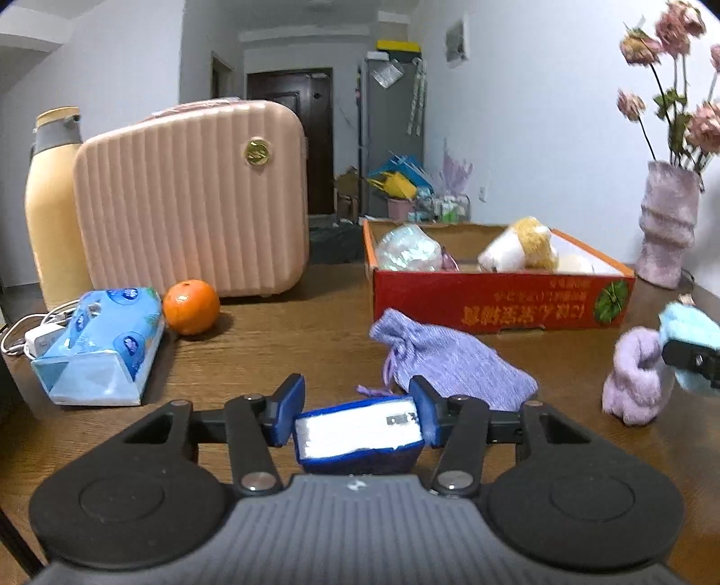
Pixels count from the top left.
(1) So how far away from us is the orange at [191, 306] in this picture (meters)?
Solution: 0.311 meters.
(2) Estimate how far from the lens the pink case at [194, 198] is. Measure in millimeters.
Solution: 333 millimeters.
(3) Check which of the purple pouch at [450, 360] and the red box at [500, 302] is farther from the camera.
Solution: The red box.
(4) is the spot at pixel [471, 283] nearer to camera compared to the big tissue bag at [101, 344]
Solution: No.
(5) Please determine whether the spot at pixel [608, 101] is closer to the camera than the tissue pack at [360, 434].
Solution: No.
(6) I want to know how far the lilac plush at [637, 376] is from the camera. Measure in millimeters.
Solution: 182 millimeters.
